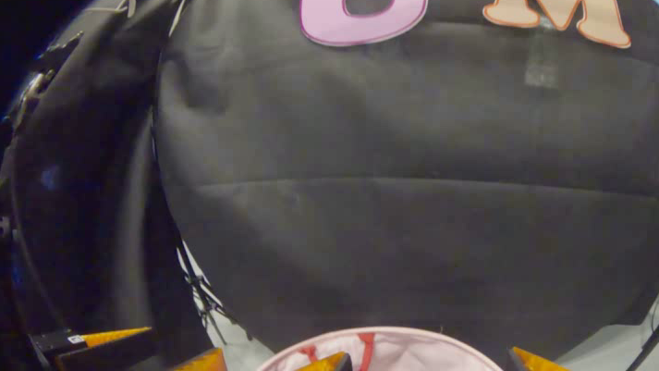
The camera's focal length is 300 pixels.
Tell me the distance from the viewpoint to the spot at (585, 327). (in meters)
0.492 m
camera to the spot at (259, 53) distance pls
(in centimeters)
55.2 cm
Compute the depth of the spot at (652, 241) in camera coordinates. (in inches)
14.6 in
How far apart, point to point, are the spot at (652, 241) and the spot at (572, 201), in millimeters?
333 mm
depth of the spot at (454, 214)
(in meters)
0.495 m
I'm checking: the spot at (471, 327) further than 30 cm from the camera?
yes
